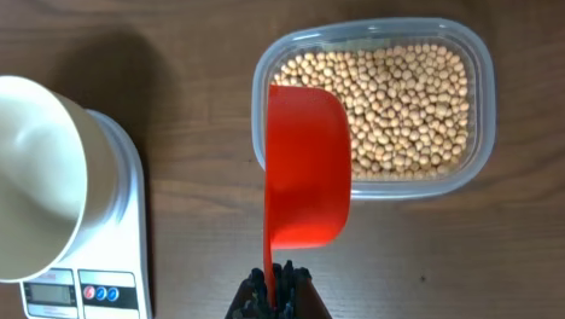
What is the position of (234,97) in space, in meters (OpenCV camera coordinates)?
(-0.045, -0.058, 0.368)

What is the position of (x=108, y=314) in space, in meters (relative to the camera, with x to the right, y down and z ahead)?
(-0.175, 0.155, 0.380)

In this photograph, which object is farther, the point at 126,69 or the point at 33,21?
the point at 33,21

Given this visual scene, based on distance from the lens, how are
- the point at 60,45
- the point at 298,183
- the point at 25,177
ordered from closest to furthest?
the point at 298,183 < the point at 25,177 < the point at 60,45

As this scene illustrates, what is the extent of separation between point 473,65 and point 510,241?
0.478 ft

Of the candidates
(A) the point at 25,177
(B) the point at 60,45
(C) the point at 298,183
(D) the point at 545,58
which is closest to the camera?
(C) the point at 298,183

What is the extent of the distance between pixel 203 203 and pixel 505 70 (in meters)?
0.281

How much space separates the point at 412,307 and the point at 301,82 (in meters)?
0.206

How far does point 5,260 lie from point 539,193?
0.444 meters

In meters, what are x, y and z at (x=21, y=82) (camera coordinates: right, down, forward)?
(-0.209, -0.061, 0.302)

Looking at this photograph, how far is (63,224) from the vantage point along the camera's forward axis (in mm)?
372

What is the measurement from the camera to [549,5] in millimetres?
310

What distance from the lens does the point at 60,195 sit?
14.83 inches

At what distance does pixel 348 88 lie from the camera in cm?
29.4

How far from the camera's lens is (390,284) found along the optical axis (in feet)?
1.089

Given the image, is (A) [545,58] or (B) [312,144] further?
(A) [545,58]

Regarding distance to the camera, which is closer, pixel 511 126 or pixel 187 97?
pixel 511 126

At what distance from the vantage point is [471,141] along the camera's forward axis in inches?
10.21

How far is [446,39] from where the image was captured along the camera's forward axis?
263mm

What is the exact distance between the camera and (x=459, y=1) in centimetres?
32.4

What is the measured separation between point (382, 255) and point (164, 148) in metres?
0.227

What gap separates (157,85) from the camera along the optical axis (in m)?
0.388

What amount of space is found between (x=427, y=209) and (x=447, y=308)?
81mm
